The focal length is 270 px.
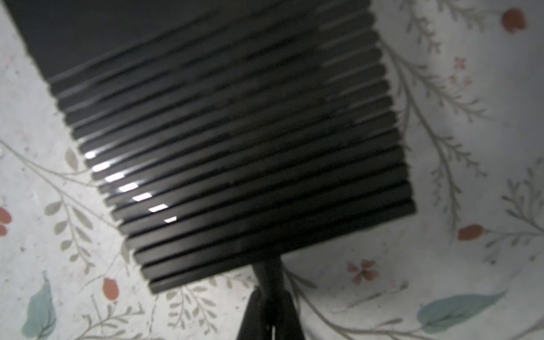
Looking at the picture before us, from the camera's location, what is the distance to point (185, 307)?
0.106 m

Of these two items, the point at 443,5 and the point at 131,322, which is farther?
the point at 131,322

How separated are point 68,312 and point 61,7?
0.338 ft

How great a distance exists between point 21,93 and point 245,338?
0.093 metres

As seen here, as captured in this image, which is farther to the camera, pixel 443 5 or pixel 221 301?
pixel 221 301

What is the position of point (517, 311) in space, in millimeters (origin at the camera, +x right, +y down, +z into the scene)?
(91, 49, 104)

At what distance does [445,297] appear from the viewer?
0.102 meters

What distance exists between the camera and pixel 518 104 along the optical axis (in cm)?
7.9

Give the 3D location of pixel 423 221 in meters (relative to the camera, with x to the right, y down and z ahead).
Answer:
(0.051, 0.016, 0.092)

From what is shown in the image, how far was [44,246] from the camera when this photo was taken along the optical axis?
0.098 metres

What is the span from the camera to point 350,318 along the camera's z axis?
0.350 ft

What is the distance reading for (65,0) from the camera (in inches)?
2.37

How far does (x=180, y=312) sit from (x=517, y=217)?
12.3cm

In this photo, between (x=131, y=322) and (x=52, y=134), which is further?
(x=131, y=322)

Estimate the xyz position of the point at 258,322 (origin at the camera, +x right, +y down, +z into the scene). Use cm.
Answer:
(-0.4, 3.9, 7.8)

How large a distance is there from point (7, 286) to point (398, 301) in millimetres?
146

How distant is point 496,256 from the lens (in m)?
0.096

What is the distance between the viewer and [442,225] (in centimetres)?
9.3

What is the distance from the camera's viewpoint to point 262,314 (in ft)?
0.268

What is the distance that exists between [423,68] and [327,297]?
7.9 centimetres

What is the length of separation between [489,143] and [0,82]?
149 mm
